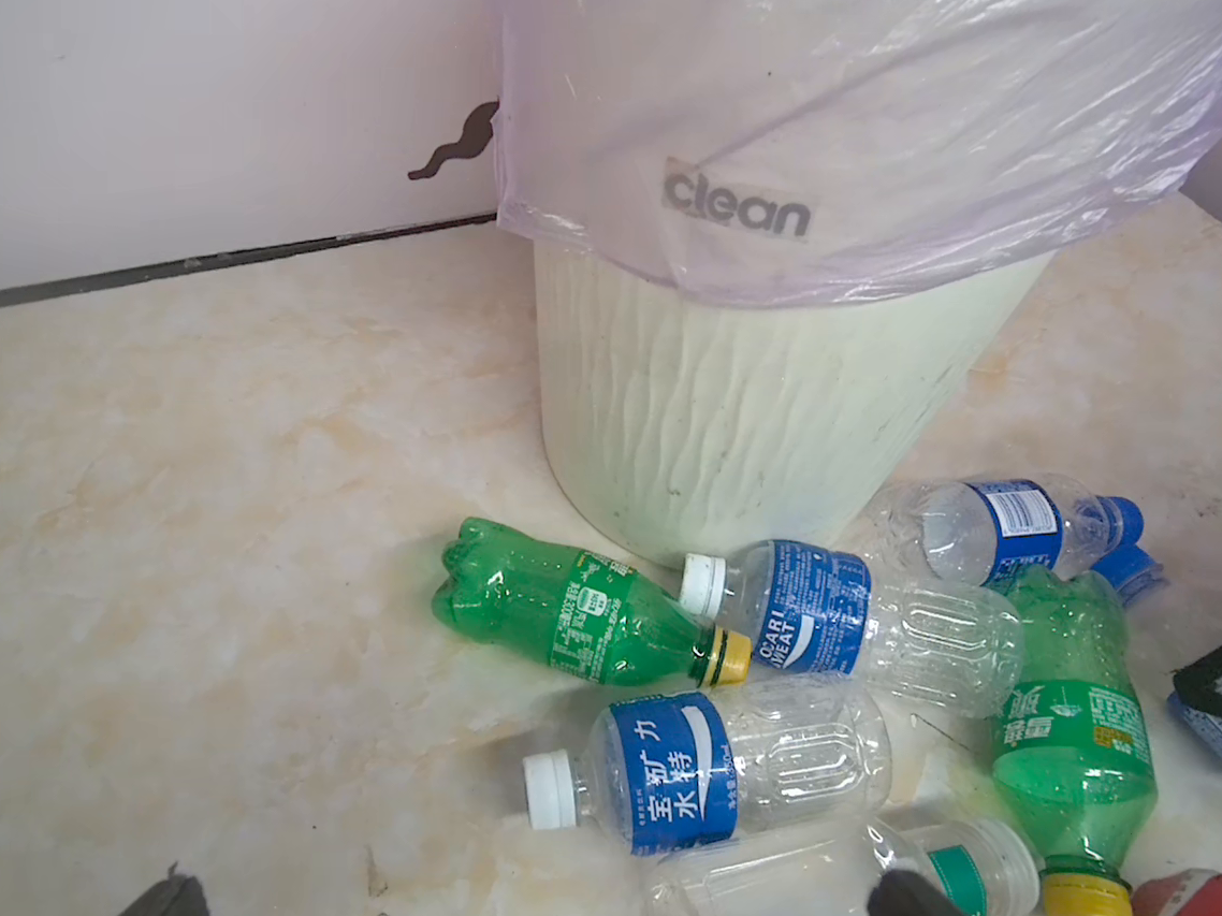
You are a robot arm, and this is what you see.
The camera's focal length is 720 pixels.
Question: Which half of the photo would a careless crop have to discard to lose the yellow cap at [1088, 904], left or right?
Answer: Right.

Question: If a waterline drawn on the image rose steadily from its bottom edge, which of the yellow cap at [1088, 904] or the green bottle at [551, 600] would it reach first?
Answer: The yellow cap.

Question: As a diptych made by cutting this image in two, which panel shows the yellow cap at [1088, 904], left or right?
Answer: Right.

